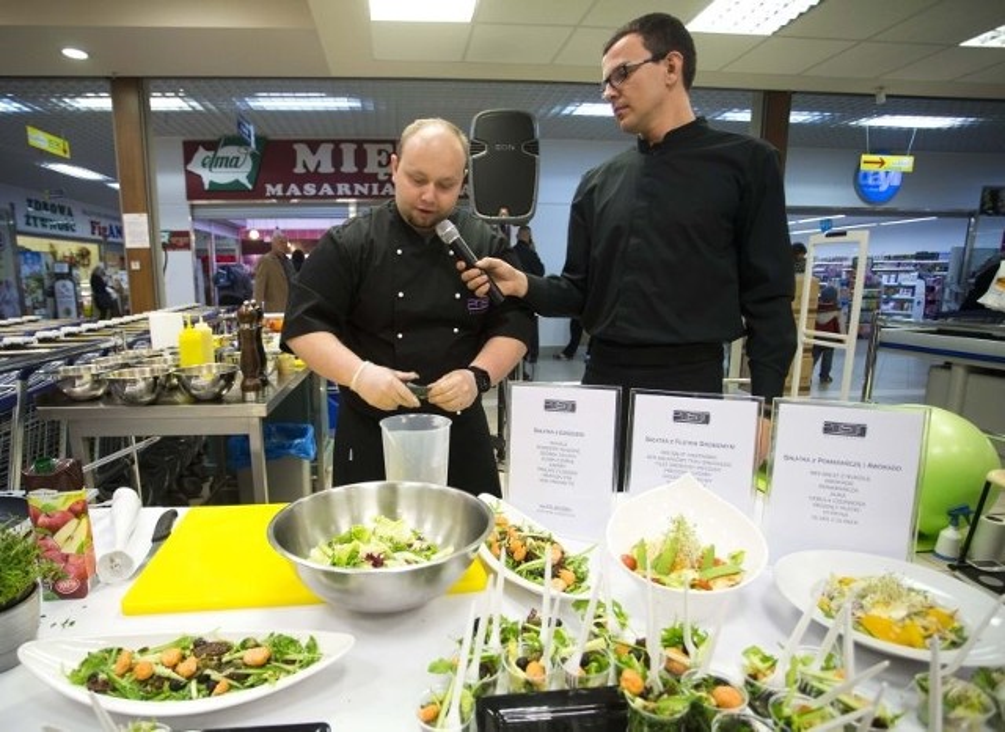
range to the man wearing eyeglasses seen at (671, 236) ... 61.0in
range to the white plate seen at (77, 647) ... 34.7in
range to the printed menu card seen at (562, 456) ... 47.7in
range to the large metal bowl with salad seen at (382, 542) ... 40.7in
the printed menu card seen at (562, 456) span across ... 7.4in
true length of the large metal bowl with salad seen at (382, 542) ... 12.8in
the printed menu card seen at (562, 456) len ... 10.4in
